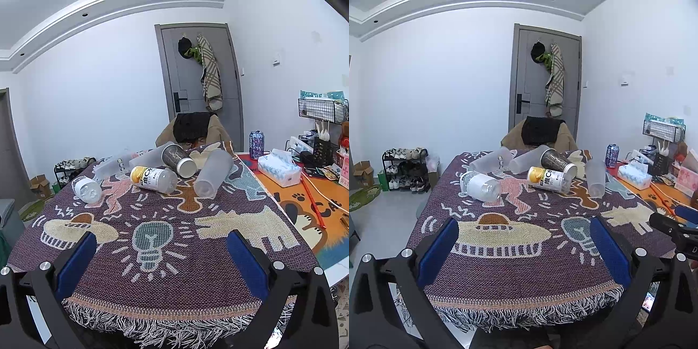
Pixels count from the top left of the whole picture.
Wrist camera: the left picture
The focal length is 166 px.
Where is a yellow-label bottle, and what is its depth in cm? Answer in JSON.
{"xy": [153, 179], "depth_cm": 43.4}
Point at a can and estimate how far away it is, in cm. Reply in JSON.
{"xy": [256, 141], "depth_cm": 56.3}
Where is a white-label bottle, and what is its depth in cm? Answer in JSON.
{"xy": [87, 188], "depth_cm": 43.6}
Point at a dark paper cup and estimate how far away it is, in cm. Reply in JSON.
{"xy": [178, 160], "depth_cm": 51.2}
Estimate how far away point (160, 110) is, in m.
1.802
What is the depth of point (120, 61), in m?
1.536
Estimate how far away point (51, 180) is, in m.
2.317
